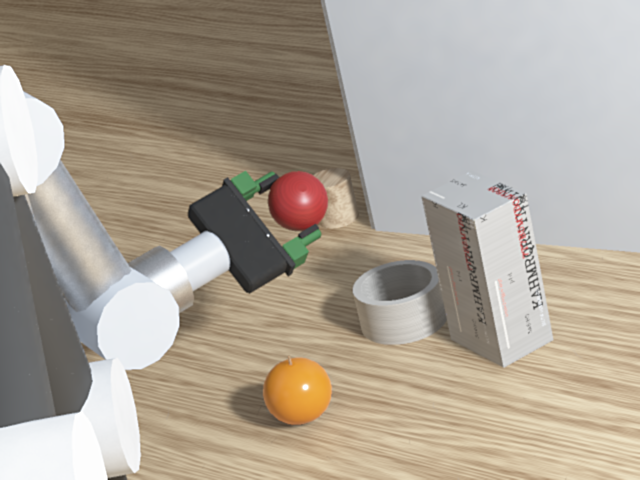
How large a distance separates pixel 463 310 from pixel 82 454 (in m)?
0.836

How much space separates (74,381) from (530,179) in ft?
2.211

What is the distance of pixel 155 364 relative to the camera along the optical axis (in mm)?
2441

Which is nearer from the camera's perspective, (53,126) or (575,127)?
(53,126)

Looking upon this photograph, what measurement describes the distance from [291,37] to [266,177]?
0.880 meters

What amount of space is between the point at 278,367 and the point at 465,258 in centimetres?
21.5

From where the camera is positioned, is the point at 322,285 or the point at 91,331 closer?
the point at 91,331

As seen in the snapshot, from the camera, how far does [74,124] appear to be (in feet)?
10.045

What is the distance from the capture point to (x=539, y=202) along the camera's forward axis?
2.471 m

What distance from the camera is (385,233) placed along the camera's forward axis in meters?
2.597

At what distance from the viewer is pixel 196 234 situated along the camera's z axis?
2.695 metres

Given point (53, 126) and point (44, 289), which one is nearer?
point (44, 289)

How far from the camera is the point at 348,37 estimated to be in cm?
248.7

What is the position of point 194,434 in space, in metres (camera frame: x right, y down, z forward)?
(-0.127, 0.196, 2.298)

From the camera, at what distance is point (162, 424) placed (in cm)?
232.9

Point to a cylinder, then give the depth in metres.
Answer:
(338,198), 2.617 metres

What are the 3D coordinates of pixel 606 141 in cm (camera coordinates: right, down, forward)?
(30.0, -10.3, 238.7)

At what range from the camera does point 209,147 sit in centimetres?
290.6
